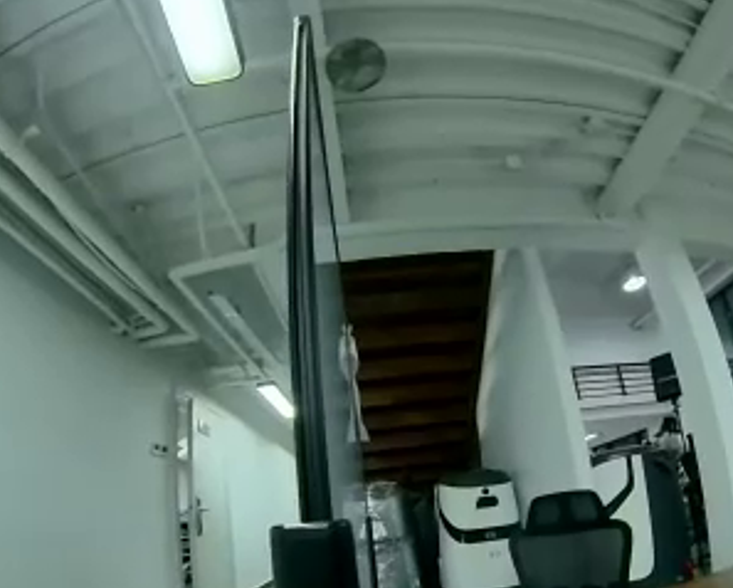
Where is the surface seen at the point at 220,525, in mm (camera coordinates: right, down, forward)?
(-1394, 2038, 2840)

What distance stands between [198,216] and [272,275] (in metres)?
0.541

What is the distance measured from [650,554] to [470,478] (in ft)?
4.004

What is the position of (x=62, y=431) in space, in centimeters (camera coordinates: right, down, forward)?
(-165.8, 60.4, 160.4)

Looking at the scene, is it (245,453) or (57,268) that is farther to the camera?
(245,453)

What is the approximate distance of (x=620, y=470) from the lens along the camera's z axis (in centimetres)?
175.6

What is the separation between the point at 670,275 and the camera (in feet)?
6.365

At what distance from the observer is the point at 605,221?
2.102 metres

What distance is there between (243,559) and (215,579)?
0.704 m

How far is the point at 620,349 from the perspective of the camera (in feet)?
15.842

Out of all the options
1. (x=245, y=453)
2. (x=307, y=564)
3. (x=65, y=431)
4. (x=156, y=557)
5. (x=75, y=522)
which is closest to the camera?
(x=307, y=564)

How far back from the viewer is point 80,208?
156.0 centimetres

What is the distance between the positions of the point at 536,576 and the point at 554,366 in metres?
1.124

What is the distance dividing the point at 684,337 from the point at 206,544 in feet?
12.486

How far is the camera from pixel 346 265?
8.102 feet

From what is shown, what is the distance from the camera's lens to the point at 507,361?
2516 millimetres

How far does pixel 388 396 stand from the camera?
2.880 m

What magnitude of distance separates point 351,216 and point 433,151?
55.1 centimetres

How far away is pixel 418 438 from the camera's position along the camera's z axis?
2921mm

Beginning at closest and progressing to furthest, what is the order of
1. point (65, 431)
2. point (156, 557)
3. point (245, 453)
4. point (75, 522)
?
point (75, 522), point (65, 431), point (156, 557), point (245, 453)

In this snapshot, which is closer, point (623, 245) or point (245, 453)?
point (623, 245)

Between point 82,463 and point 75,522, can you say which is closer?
point 75,522

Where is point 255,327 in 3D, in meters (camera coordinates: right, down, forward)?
(-0.889, 0.239, 2.977)
